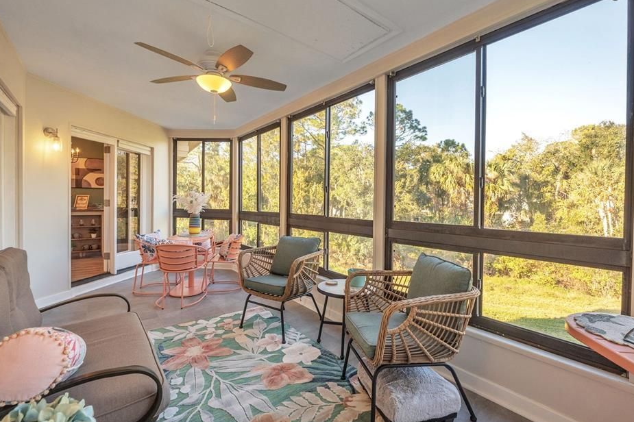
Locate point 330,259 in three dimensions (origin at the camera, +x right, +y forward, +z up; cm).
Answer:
(16, 353, -59)

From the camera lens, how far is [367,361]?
2.04 meters

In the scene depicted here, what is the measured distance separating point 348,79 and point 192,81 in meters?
1.74

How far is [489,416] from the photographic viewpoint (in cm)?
173

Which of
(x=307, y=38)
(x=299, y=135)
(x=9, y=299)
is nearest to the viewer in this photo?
(x=9, y=299)

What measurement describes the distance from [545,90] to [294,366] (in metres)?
2.56

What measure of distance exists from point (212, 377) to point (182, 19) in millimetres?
2609

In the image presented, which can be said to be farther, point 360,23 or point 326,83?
point 326,83

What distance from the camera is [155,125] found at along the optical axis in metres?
5.38

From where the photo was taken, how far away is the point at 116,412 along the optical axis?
3.98 ft

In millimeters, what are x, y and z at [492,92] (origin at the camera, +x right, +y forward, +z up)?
(1241, 2046, 839)

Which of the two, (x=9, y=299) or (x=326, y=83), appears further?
(x=326, y=83)

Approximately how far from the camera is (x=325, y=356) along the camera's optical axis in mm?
2410

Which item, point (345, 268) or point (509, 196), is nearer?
point (509, 196)

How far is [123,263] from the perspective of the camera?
16.2 ft

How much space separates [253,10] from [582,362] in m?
2.97

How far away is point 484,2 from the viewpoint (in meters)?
1.94

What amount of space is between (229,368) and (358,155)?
2.28 meters

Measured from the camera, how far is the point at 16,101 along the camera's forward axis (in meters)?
3.05

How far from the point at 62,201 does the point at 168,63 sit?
2.46m

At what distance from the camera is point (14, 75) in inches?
113

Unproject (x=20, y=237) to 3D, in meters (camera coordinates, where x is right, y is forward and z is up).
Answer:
(-3.23, 3.29, -0.29)

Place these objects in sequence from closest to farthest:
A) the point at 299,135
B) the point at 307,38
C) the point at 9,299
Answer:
1. the point at 9,299
2. the point at 307,38
3. the point at 299,135
